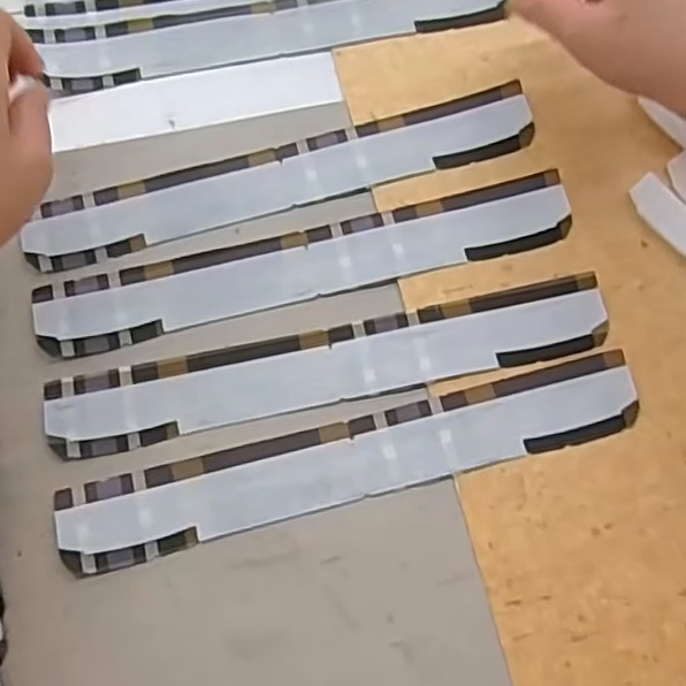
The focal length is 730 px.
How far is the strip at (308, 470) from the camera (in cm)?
32.4
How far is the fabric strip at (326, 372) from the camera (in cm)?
33.9
